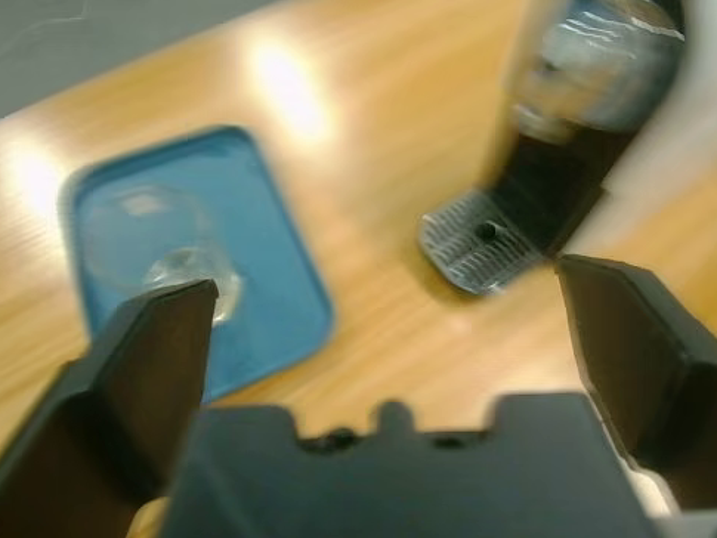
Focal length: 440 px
**Check which of the surface at 463,379 and the surface at 259,195 is farther from the camera.**
the surface at 259,195

**Depth to the surface at 631,182, please. No need to be exact.**
approximately 25 centimeters

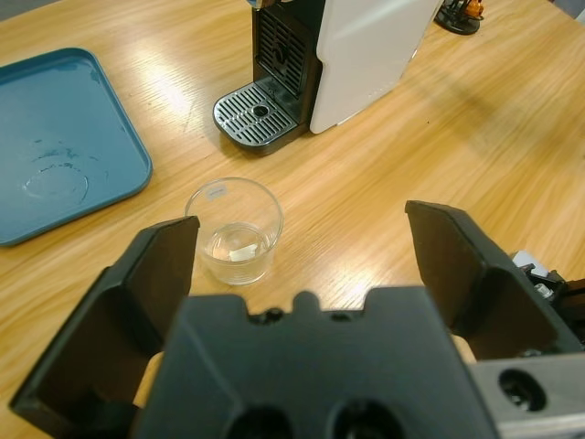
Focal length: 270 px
**Check which of the surface at 78,326 and the surface at 5,314 is farther from the camera.**
the surface at 5,314

**Depth to the surface at 466,184, please. No need to be exact.**
approximately 36 centimeters

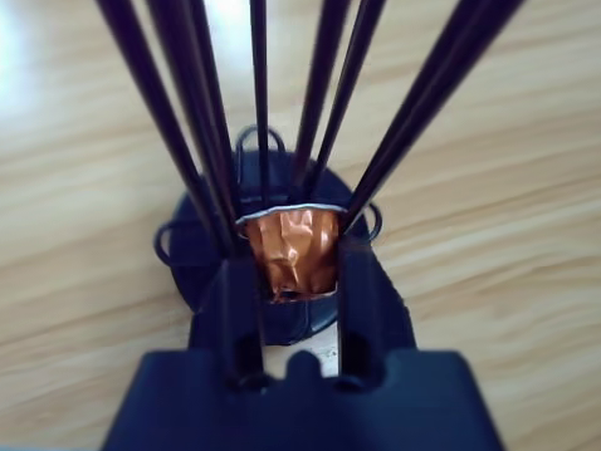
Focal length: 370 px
**Check which of the surface at 479,289 and the surface at 411,77 is farther from the camera.**
the surface at 411,77

**Depth to the surface at 155,277, please. No need to be exact.**
approximately 20 centimeters

